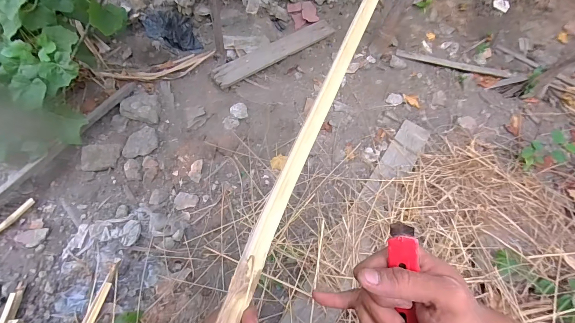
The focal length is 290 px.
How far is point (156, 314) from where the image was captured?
698 mm

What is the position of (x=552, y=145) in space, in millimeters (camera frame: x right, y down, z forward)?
(963, -57, 1049)

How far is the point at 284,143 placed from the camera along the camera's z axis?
1.012 metres

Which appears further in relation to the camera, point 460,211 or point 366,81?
point 366,81

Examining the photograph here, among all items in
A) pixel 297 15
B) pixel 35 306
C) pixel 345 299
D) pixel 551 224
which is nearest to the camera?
pixel 345 299

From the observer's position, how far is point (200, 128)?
0.994 metres

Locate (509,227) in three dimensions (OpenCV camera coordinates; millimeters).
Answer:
(616, 184, 804)

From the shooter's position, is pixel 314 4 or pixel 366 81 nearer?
pixel 366 81

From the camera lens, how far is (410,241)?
0.219 m

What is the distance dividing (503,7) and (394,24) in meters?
0.655

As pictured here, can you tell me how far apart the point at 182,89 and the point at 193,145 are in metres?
0.231

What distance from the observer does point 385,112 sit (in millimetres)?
1120

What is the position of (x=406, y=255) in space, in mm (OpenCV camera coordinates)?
(91, 72, 222)

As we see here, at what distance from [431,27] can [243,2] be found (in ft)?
2.796

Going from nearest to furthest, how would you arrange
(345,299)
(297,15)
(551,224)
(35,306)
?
(345,299) < (35,306) < (551,224) < (297,15)

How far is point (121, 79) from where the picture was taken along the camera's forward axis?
3.294 feet

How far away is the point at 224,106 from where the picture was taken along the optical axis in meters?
1.028

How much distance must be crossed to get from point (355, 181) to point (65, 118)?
87.0 cm

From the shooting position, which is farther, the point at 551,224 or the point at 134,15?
the point at 134,15

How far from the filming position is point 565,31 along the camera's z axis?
4.406 ft

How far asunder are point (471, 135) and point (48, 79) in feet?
4.339

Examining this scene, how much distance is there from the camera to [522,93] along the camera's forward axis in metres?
1.157

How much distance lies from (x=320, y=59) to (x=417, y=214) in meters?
0.722
